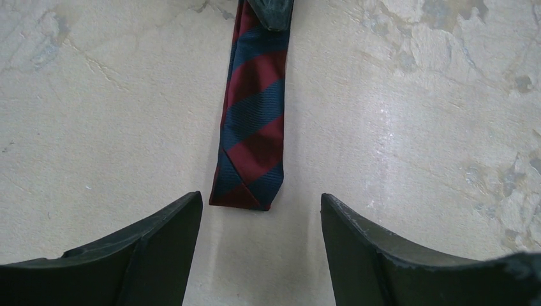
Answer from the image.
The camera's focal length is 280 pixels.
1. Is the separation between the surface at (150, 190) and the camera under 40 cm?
Yes.
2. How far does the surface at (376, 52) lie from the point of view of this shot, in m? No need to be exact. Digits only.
0.19
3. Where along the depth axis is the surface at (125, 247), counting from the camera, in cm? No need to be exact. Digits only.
8
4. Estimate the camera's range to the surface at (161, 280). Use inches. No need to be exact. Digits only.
4
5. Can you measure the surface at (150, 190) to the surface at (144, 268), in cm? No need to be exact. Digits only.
10
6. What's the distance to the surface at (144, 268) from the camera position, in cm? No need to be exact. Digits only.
8
